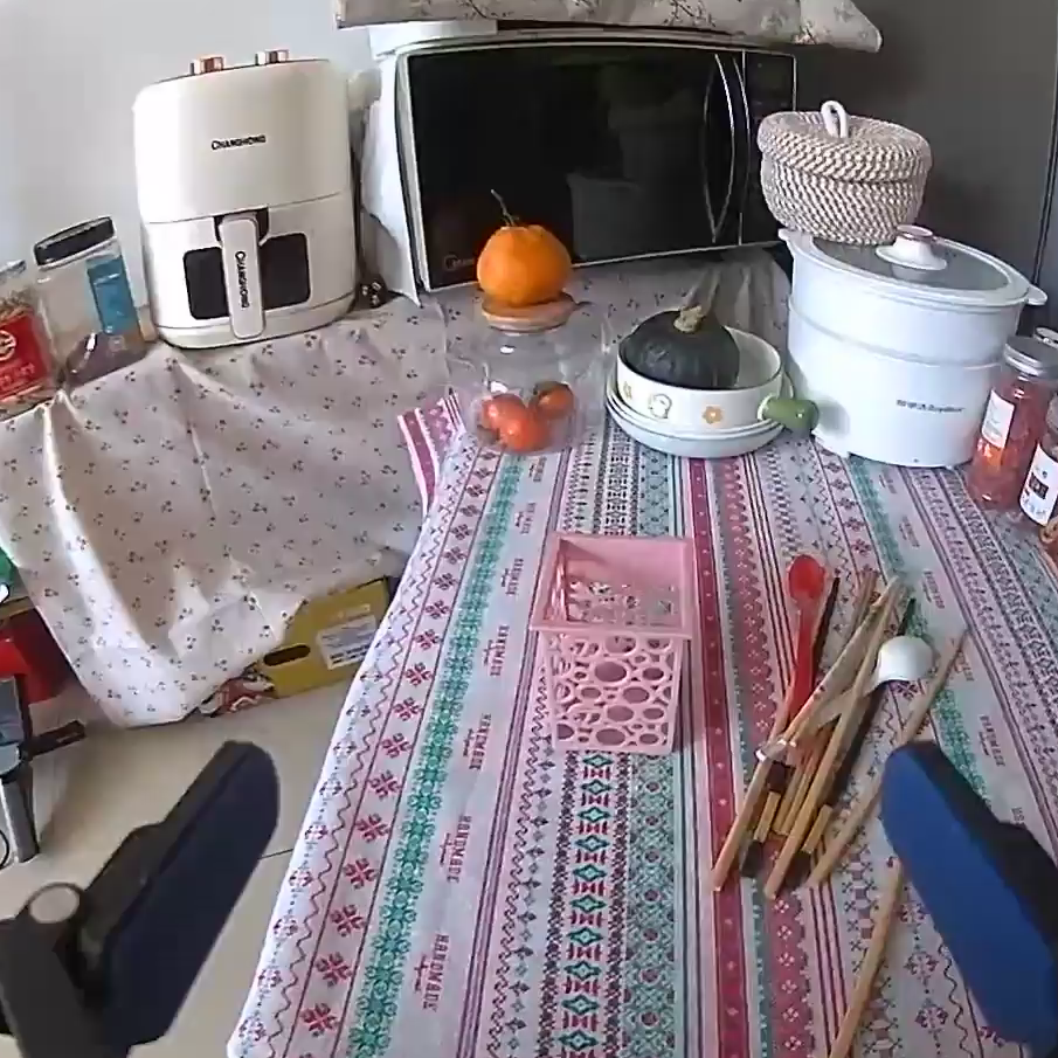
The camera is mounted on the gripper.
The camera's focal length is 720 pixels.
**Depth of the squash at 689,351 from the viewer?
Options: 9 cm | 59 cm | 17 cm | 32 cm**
59 cm

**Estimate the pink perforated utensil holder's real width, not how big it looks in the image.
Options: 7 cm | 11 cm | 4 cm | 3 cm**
7 cm

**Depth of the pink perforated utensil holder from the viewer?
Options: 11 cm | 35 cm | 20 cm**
35 cm

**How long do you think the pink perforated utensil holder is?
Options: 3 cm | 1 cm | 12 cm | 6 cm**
12 cm

